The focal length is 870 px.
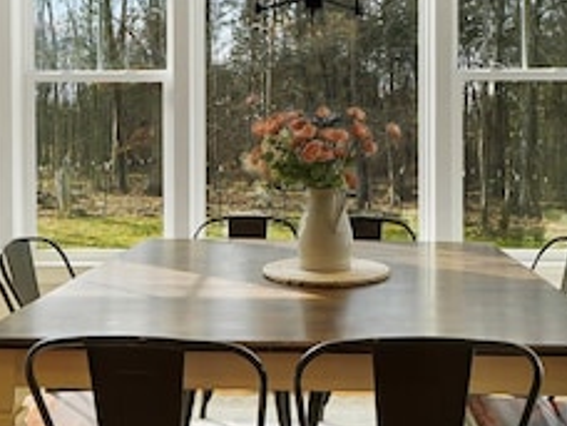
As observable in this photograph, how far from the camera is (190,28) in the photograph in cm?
427

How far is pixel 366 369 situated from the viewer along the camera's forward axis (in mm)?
1839

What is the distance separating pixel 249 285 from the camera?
2479mm

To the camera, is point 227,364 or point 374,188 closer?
point 227,364

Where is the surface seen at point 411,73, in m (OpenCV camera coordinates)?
(0.65, -0.70, 4.32)

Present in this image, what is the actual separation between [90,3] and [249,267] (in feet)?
7.26

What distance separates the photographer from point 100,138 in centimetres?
443

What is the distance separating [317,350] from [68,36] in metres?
3.21

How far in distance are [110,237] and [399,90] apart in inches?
64.5

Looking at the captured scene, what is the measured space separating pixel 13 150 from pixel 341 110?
164 centimetres

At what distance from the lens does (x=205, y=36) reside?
170 inches

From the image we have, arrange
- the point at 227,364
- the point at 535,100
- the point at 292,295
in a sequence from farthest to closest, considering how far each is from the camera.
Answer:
the point at 535,100 > the point at 292,295 > the point at 227,364

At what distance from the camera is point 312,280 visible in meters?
2.45

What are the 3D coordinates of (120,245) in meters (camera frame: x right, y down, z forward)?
(-0.82, 0.15, 4.48)

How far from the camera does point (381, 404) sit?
1.62 metres

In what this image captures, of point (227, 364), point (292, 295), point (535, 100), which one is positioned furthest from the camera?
point (535, 100)

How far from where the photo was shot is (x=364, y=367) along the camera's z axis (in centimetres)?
184

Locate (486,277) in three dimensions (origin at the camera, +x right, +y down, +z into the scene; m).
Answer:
(0.60, 0.19, 2.60)

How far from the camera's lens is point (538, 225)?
4353mm

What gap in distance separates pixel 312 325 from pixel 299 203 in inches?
99.9

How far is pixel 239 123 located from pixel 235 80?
0.71 feet

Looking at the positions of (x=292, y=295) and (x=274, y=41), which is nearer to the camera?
(x=292, y=295)
